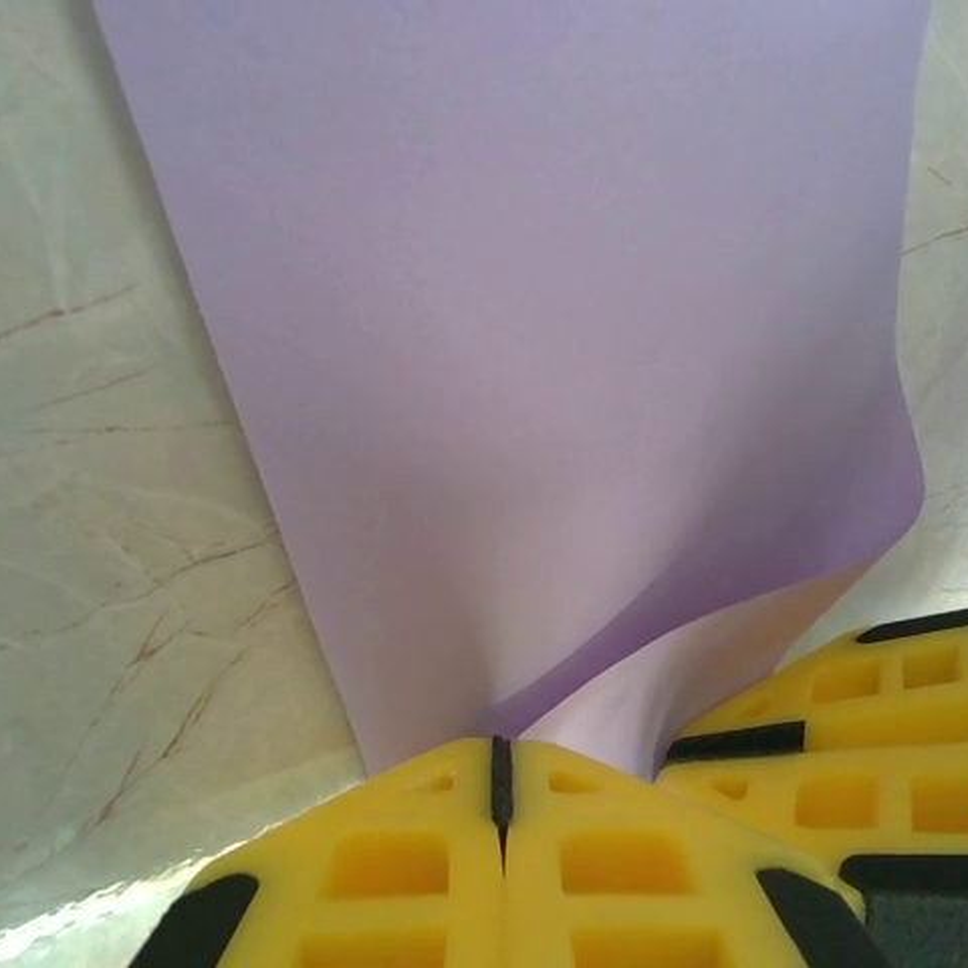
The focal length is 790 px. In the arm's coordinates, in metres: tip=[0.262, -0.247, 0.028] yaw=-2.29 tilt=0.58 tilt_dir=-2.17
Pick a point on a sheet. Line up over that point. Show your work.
Sheet: pixel (529, 343)
Going straight down, the gripper lands at: (454, 732)
Error right in the image ≈ 0.010 m
Error up in the image ≈ 0.050 m
Image right, in the arm's axes = (cos(yaw), sin(yaw)) = (cos(-2.29), sin(-2.29)) = (-0.659, -0.752)
Image up, in the arm's axes = (-sin(yaw), cos(yaw)) = (0.752, -0.659)
Move = error right × image right + error up × image up = 0.010 × (-0.659, -0.752) + 0.050 × (0.752, -0.659) = (0.031, -0.040) m
New position = tip + move = (0.262, -0.247) + (0.031, -0.040) = (0.293, -0.287) m
Distance to move = √(0.031² + (-0.040)²) = 0.051 m
Lined up before moving (within 0.02 m)? 0.051 ≥ 0.02, so no
